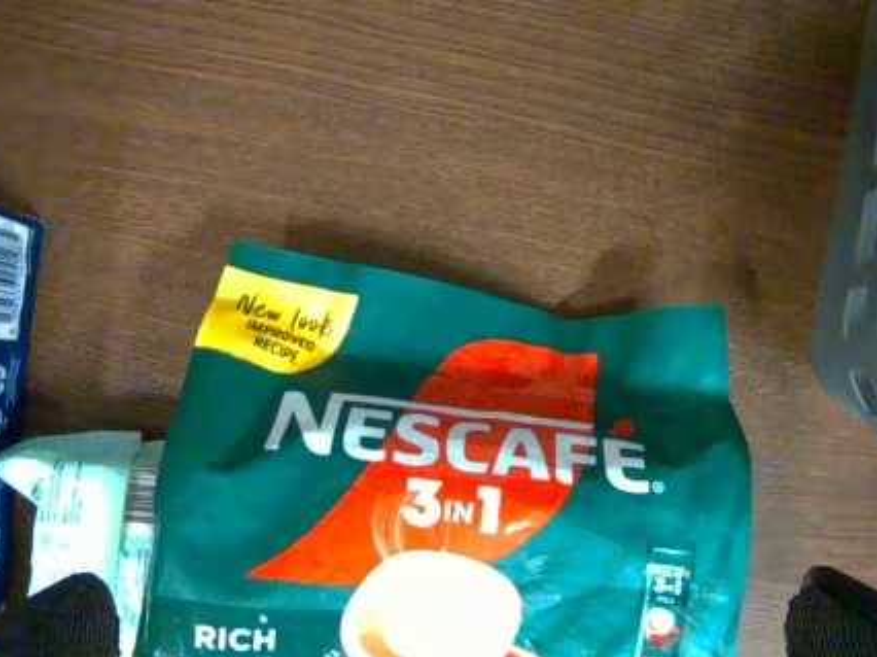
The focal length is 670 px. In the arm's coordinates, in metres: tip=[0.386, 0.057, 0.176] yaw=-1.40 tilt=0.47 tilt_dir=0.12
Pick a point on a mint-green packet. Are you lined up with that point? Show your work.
Mint-green packet: pixel (453, 495)
Where the gripper would land: (455, 481)
Error right in the picture: about -0.001 m
Error up in the picture: about -0.004 m
Picture right, in the arm's axes = (cos(yaw), sin(yaw)) = (cos(-1.40), sin(-1.40)) = (0.170, -0.985)
Picture up, in the arm's axes = (-sin(yaw), cos(yaw)) = (0.985, 0.170)
Move = error right * picture right + error up * picture up = -0.001 * (0.170, -0.985) + (-0.004) * (0.985, 0.170) = (-0.004, 0.000) m
Target = tip + move = (0.386, 0.057) + (-0.004, 0.000) = (0.382, 0.057) m
Distance to move = sqrt((-0.004)^2 + 0.000^2) = 0.004 m
Lined up (within 0.02 m)? 0.004 < 0.02, so yes
